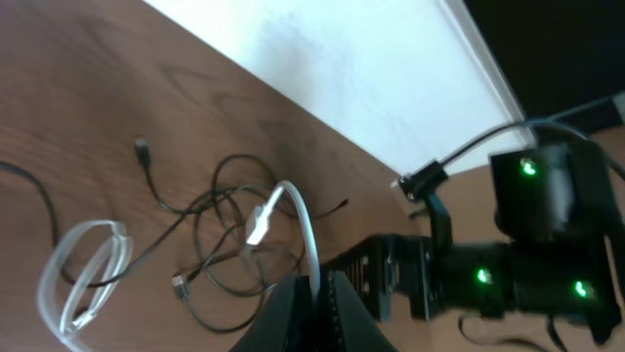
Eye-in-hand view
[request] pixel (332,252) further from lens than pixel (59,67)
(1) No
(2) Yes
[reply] (2)
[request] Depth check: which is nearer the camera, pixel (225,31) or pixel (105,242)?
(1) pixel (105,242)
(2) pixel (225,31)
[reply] (1)
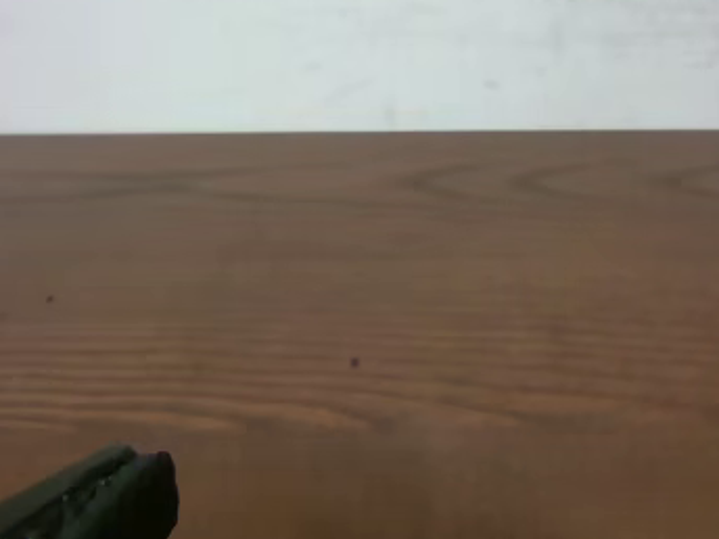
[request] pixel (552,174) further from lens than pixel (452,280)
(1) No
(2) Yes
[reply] (2)
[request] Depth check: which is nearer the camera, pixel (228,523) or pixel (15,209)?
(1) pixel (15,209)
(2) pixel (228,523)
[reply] (2)
